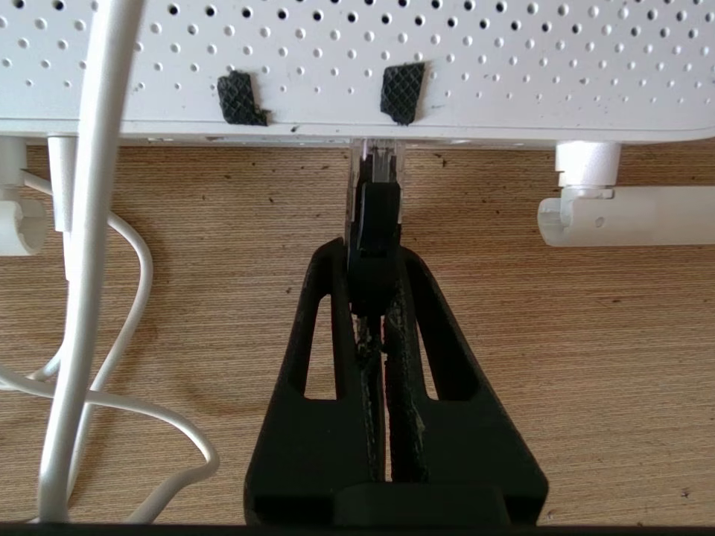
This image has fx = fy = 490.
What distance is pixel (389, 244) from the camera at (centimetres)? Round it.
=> 11 centimetres
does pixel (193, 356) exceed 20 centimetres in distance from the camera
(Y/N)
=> N
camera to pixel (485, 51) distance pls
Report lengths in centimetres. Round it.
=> 10 centimetres
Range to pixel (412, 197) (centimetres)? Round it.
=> 14 centimetres
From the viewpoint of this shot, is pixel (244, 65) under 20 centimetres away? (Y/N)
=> Y
